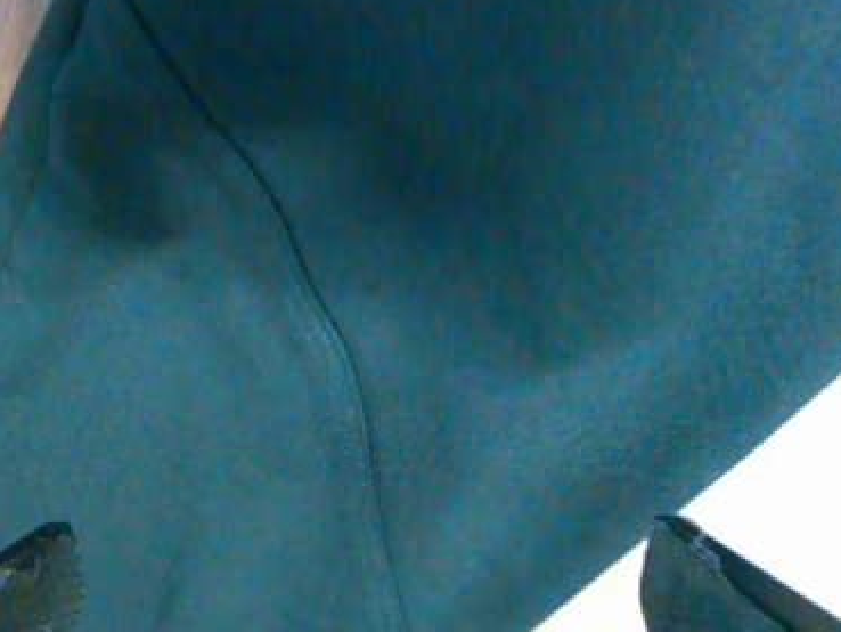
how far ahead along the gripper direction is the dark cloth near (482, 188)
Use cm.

4.5 centimeters along the approach axis.

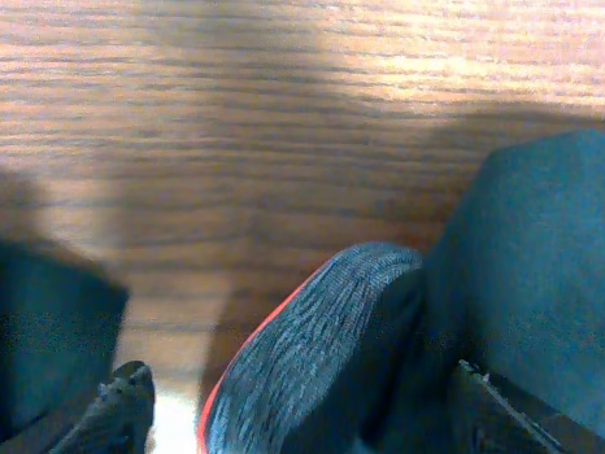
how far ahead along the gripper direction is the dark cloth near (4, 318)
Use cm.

2.6 centimeters along the approach axis.

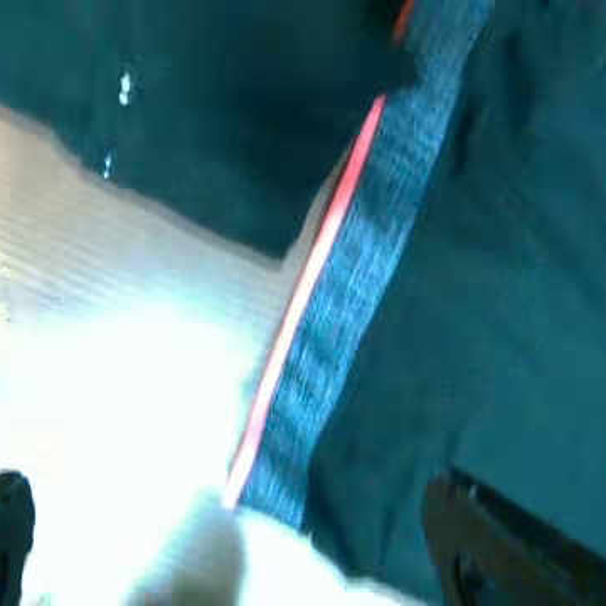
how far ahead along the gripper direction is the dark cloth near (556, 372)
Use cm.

18.6 centimeters along the approach axis.

